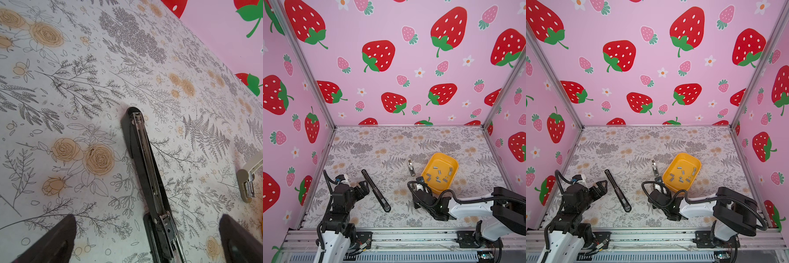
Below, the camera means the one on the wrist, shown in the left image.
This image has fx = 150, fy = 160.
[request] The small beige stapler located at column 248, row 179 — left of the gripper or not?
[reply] No
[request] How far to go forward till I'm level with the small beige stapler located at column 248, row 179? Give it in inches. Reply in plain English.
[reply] Projected onto the approach axis, the distance from the fingertips to the small beige stapler located at column 248, row 179 comes to 7.3 in.
